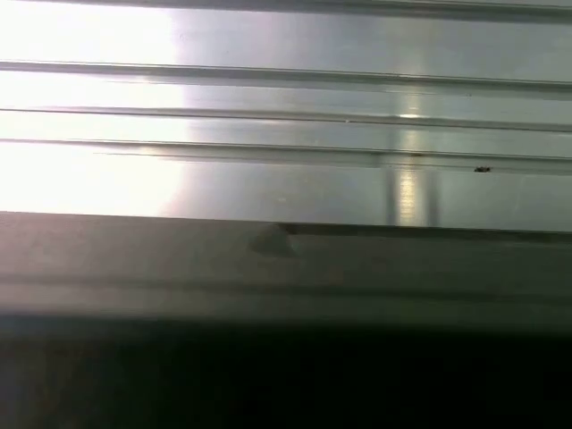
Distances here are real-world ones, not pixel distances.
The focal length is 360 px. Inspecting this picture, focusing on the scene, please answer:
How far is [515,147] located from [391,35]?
0.307 feet

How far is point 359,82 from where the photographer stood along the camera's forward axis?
189mm

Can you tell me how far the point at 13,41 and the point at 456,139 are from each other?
0.243 m

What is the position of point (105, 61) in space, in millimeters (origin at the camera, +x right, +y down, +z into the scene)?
(-94, -83, 185)

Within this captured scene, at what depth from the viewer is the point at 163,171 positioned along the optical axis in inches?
7.84

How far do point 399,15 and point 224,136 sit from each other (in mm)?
112

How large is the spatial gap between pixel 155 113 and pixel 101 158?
0.040 m

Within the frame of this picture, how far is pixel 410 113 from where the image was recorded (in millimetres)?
194

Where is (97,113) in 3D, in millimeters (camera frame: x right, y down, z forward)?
(-101, -57, 191)

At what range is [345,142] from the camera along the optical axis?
0.197m

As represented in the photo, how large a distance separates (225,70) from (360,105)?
0.244 ft

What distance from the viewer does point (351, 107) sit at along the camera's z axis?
192 mm

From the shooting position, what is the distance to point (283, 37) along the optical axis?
185 millimetres

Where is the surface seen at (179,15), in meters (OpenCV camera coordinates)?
(-0.055, -0.106, 0.184)

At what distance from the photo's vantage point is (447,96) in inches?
7.54

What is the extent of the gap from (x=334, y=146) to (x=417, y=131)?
47 millimetres

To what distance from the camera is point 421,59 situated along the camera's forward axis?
0.186 m

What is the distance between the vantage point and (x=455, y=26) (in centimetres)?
18.5
